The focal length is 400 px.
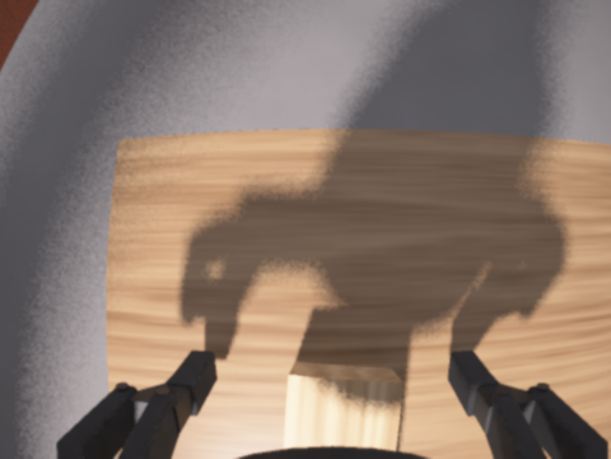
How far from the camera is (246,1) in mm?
186

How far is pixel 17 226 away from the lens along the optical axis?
174 mm

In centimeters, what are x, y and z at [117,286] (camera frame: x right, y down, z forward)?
(-8.6, 2.5, 16.6)

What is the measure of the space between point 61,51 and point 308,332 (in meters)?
0.211

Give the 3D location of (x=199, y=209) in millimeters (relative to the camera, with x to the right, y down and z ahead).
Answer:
(-46, -9, 169)

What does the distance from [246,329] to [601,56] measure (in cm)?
24.4

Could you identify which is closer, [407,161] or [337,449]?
[337,449]

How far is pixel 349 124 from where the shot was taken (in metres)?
0.171

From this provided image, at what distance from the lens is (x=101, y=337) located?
16.3 cm

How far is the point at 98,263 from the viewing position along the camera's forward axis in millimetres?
168

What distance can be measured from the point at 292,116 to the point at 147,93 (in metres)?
0.076

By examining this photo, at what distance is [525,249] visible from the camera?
0.517ft

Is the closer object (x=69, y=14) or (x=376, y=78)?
(x=376, y=78)

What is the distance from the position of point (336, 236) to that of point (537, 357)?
10.6cm

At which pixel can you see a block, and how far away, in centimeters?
(341, 406), 12.7 centimeters

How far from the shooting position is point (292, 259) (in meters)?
0.163

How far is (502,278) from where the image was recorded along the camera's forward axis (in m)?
0.156
